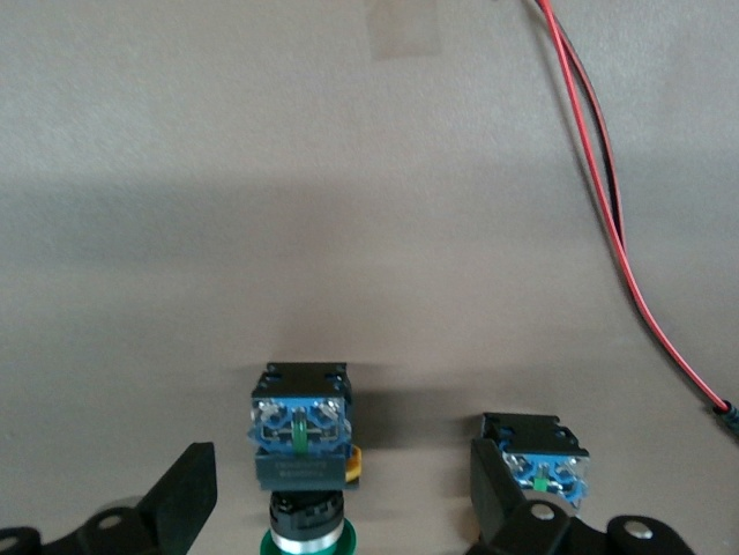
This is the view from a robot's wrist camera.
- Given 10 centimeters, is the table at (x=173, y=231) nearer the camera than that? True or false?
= false
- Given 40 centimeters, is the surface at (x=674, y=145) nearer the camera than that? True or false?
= true
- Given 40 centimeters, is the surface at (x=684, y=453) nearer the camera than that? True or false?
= true
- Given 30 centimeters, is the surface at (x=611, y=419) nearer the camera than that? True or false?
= true
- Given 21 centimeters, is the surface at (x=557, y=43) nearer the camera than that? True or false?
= true
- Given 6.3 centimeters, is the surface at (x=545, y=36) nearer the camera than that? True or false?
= false
